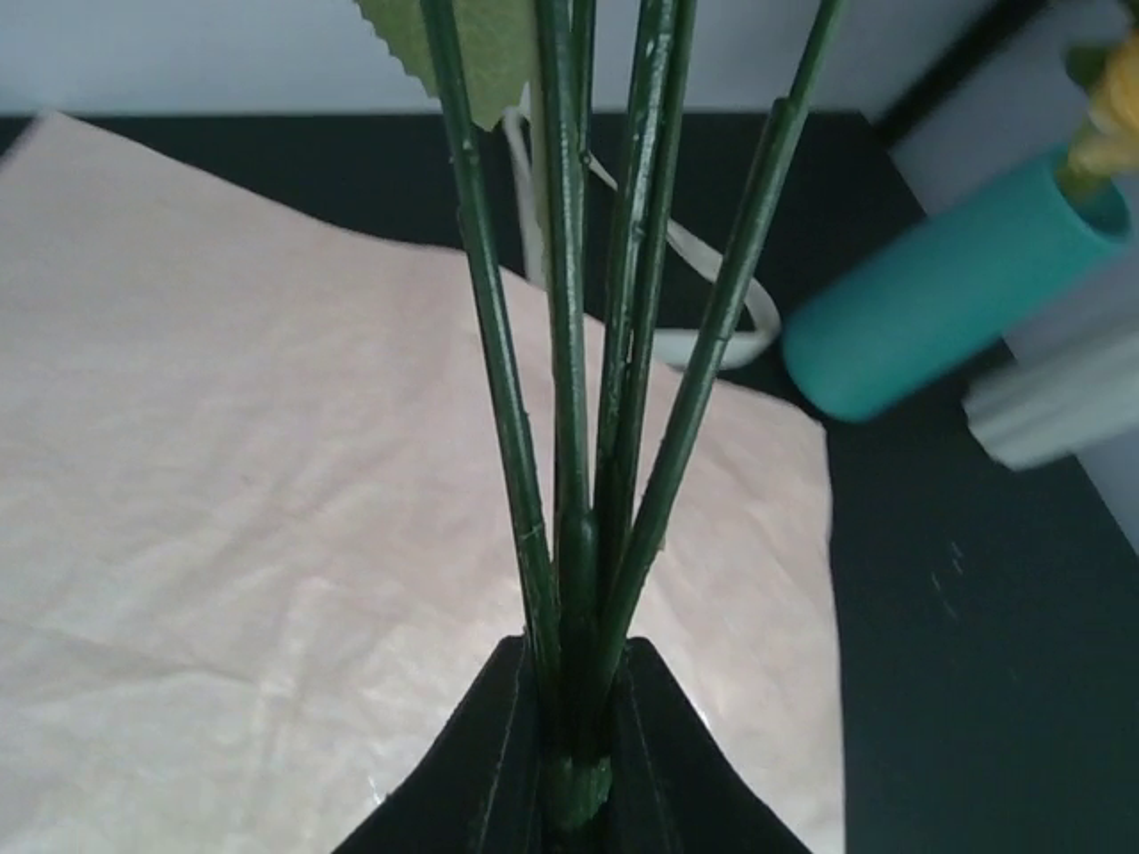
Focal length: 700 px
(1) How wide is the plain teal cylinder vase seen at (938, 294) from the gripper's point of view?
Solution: 3.4 inches.
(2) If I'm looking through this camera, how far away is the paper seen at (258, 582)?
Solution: 13.2 inches.
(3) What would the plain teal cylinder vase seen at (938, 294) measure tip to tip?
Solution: 7.9 inches.
